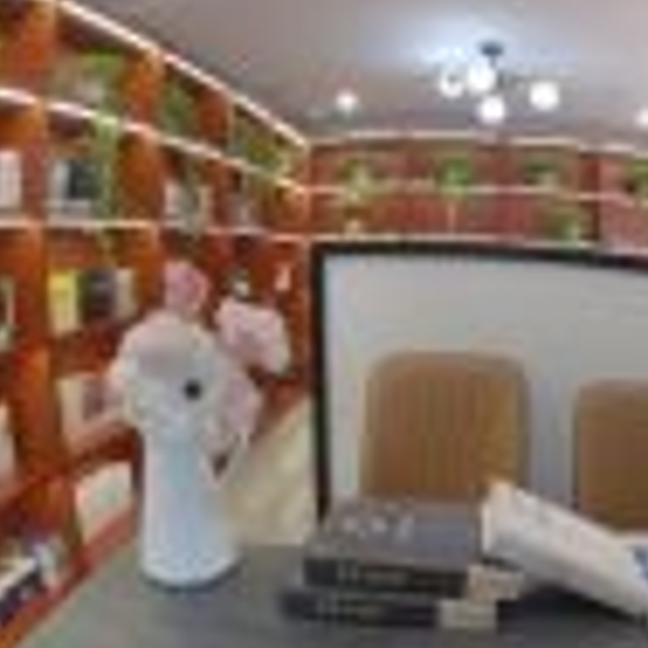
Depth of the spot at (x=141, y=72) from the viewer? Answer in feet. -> ~8.5 feet
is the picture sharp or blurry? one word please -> blurry
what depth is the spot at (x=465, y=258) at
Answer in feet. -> ~5.3 feet
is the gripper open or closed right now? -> can't tell, no gripper in view
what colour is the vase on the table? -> the vase is white.
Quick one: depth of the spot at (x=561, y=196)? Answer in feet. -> ~14.8 feet
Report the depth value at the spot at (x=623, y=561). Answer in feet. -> ~2.0 feet
